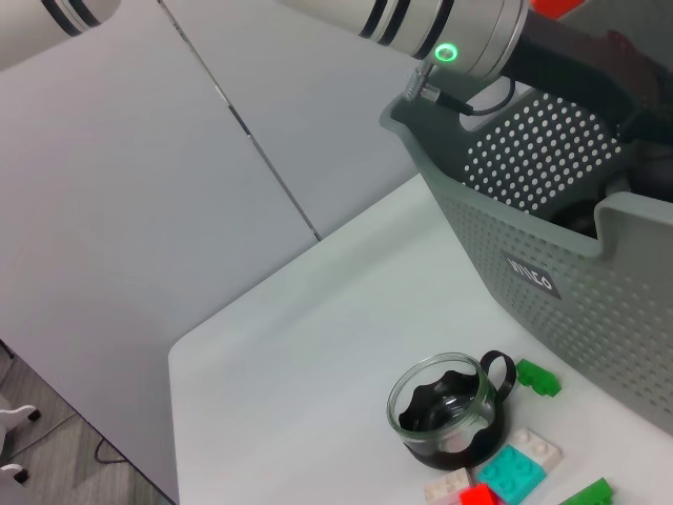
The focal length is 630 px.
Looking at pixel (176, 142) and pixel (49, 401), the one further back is pixel (49, 401).
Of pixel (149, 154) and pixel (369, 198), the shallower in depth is pixel (149, 154).
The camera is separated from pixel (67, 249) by 0.75 meters.
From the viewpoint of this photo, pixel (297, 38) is 0.76 meters away.
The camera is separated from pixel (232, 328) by 0.78 meters.
